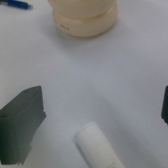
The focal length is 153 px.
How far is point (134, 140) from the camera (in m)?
0.15
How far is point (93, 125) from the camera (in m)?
0.16
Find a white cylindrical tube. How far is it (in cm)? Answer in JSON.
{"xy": [98, 147], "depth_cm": 14.6}
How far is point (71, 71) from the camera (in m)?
0.20
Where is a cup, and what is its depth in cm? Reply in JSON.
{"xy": [84, 19], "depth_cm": 20.2}
